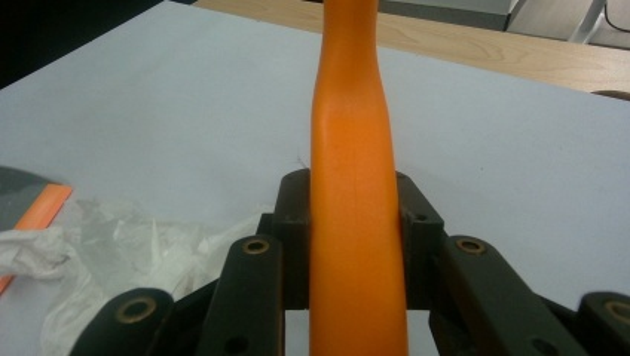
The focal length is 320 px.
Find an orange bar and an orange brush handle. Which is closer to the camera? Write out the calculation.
Orange bar: at (40, 214), depth: about 22.8 cm
Orange brush handle: at (357, 278), depth: about 7.5 cm
Comparison: 7.5 < 22.8
Closer: orange brush handle
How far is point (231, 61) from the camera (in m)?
0.33
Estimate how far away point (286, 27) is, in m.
0.35
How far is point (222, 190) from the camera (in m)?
0.22
